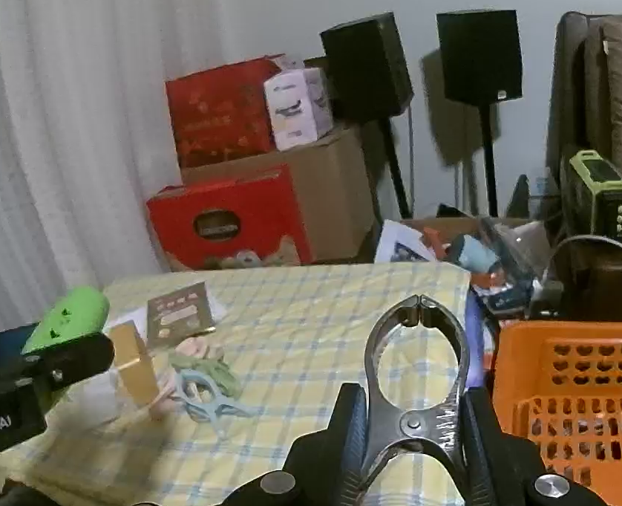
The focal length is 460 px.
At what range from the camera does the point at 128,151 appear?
2.818ft

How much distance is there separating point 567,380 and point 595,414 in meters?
0.055

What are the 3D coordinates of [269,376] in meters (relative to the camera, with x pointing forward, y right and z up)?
(0.437, -0.043, -0.119)

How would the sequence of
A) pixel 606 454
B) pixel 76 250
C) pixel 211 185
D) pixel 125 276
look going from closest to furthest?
pixel 606 454
pixel 76 250
pixel 125 276
pixel 211 185

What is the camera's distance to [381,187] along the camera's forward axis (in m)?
1.316

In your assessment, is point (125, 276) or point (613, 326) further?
point (125, 276)

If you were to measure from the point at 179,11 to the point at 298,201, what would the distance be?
1.887 feet

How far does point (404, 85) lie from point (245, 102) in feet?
1.161

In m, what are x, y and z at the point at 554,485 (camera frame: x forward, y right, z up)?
(0.067, 0.043, -0.043)

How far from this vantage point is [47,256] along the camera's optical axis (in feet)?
2.322

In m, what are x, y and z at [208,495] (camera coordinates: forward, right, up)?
(0.318, -0.089, -0.186)

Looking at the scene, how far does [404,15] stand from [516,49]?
331mm

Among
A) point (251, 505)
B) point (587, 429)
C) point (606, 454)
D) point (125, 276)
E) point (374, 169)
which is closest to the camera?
point (251, 505)

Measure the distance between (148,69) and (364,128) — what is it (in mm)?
574

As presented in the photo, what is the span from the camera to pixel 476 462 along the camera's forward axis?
8.4 cm

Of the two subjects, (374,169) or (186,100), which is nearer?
(186,100)

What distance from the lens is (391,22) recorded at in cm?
91.6

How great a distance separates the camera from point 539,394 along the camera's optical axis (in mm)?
446

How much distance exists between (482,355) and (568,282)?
0.855 feet

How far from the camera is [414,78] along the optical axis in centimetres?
115.2

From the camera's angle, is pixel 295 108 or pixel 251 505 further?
pixel 295 108

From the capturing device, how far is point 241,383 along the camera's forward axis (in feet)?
1.440

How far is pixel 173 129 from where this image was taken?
0.990 metres
